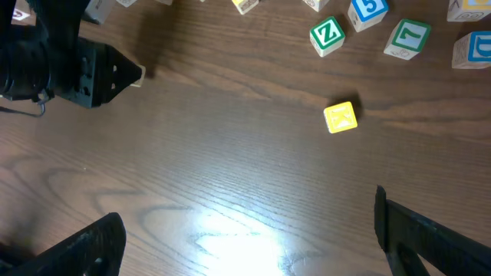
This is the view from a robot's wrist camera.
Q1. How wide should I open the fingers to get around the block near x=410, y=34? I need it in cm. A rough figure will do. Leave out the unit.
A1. 3

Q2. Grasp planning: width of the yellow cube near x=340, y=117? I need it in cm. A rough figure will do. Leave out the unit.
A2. 3

